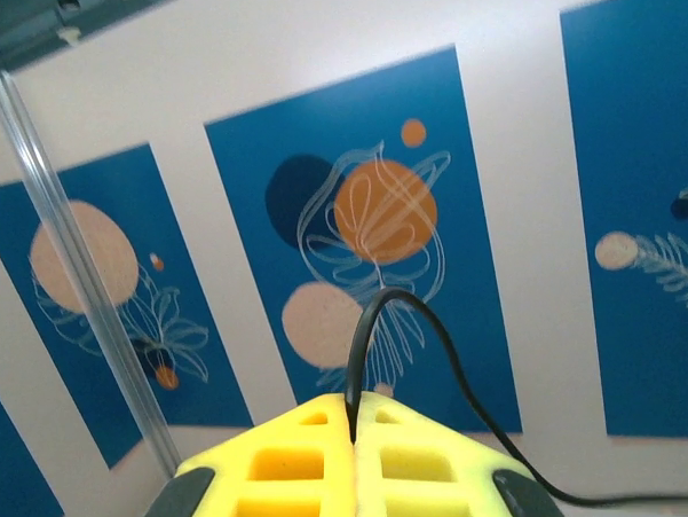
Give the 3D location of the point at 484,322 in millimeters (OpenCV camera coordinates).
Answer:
(219, 100, 696)

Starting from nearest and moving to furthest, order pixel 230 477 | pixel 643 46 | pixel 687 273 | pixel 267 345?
1. pixel 230 477
2. pixel 643 46
3. pixel 687 273
4. pixel 267 345

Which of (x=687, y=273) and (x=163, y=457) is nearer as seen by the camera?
(x=687, y=273)

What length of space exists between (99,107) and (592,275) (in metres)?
0.85

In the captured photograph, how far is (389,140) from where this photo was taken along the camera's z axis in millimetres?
644

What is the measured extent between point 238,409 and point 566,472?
63.4 centimetres

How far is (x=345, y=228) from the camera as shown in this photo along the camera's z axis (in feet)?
2.37

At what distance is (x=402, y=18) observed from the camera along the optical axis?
58.1 centimetres

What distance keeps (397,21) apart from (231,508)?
0.63 m

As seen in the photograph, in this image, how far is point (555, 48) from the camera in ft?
1.76

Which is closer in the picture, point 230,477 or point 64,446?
point 230,477

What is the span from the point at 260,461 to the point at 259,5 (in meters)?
0.70

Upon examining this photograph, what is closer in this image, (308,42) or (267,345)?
(308,42)

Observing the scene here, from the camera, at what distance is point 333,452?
0.225 ft

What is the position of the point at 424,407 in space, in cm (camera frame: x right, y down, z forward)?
(14.1, 26.2, 78.9)

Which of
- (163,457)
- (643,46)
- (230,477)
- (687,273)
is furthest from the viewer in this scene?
(163,457)

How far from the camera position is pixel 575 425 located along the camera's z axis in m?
0.71

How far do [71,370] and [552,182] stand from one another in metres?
0.94

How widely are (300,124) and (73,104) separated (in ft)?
1.48

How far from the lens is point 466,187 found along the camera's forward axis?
63.1 cm

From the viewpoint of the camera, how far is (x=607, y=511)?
71.4 cm

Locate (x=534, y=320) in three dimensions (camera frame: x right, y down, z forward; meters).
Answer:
(0.284, 0.092, 0.668)

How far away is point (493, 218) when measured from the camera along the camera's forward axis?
63.5 cm
